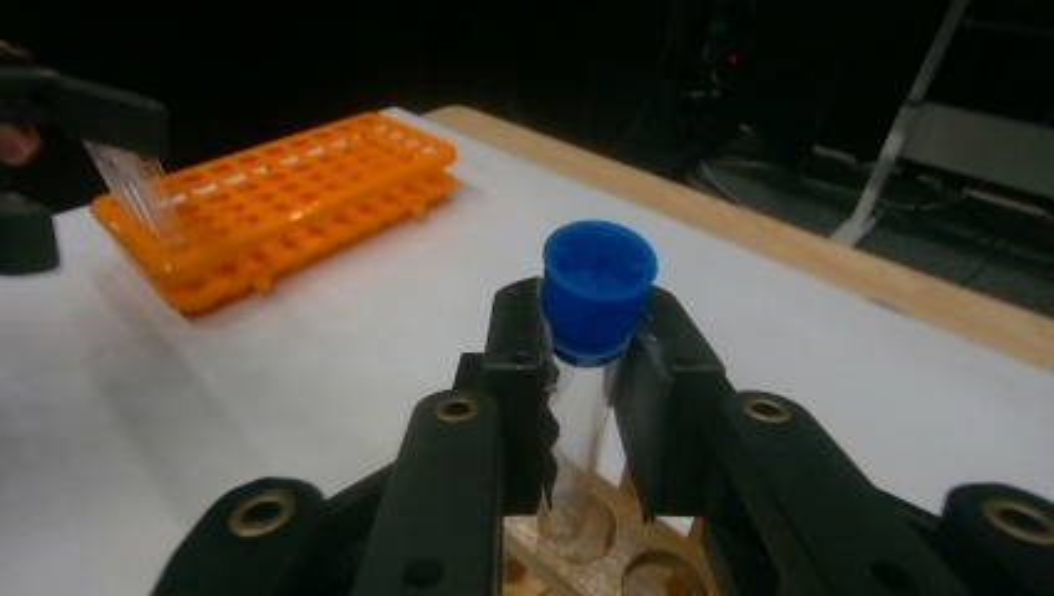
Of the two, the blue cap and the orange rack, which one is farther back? orange rack
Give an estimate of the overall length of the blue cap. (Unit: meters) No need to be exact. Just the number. 0.02
